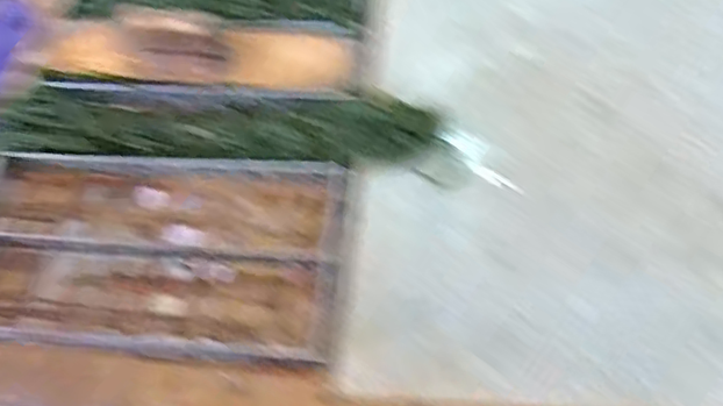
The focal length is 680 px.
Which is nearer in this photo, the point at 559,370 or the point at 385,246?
the point at 559,370

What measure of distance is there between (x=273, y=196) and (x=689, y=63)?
0.282m

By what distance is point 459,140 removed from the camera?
0.425 metres

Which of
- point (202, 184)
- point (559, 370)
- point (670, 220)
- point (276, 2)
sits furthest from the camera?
point (276, 2)

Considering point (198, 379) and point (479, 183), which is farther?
point (479, 183)

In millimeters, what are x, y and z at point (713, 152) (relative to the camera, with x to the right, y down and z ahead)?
(210, -30, 413)

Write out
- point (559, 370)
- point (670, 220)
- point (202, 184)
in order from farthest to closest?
point (202, 184) → point (670, 220) → point (559, 370)

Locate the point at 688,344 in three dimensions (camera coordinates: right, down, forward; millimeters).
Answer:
(171, 74, 360)

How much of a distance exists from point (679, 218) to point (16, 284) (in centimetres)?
40.6

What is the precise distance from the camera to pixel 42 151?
470mm

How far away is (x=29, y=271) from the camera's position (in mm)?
434

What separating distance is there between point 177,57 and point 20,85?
0.367ft

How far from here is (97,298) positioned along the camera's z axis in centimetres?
42.7

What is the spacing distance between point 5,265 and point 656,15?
0.459m

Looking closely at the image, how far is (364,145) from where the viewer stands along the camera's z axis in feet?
1.410

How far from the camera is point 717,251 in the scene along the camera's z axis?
384 mm

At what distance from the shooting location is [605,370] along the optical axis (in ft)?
1.171

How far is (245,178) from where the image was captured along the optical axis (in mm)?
445

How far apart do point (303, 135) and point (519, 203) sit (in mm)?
145

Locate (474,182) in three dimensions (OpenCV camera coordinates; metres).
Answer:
(0.068, -0.013, 0.415)

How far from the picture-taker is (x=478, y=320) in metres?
0.379

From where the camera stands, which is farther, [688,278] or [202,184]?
[202,184]

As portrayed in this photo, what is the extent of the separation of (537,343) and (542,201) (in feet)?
0.287
